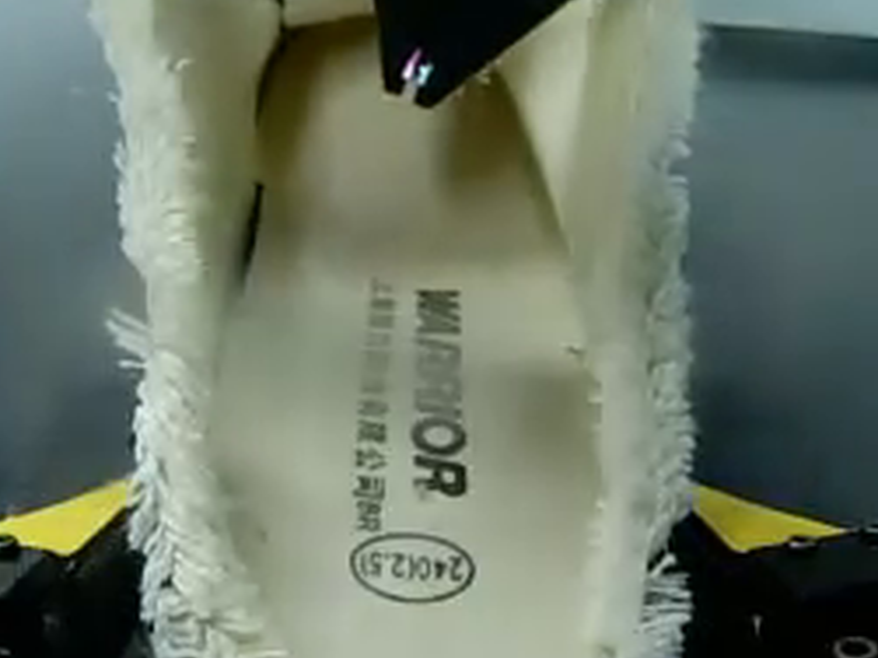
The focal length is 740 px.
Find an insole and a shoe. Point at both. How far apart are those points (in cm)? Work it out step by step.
Insole: at (400, 418), depth ≈ 12.4 cm
Shoe: at (411, 337), depth ≈ 13.8 cm
Gap across the image ≈ 1.2 cm
Depth gap = 13.8 - 12.4 = 1.4 cm
Straight-line distance = √(gap across the image² + depth gap²) = √(1.2² + 1.4²) = 1.8 cm
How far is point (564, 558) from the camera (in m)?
0.102
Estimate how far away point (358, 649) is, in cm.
9.1
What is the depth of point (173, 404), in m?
0.098
